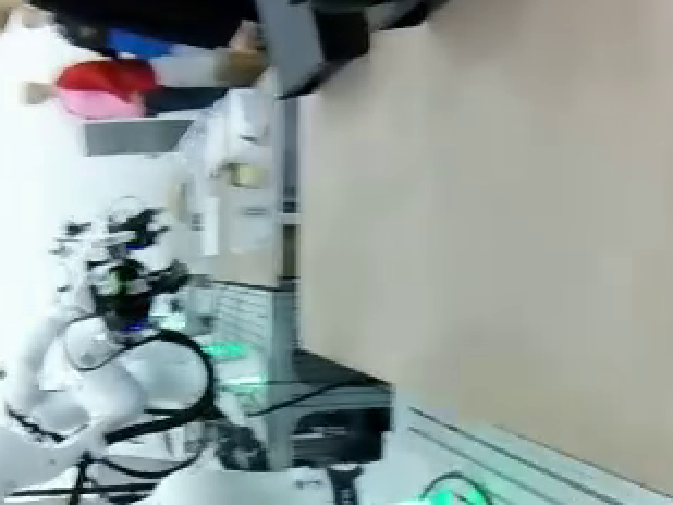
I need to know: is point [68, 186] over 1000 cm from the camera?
no
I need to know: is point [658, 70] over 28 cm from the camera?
yes
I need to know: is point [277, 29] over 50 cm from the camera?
yes
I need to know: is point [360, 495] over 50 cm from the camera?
yes
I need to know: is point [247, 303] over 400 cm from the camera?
no
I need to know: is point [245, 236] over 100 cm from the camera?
yes
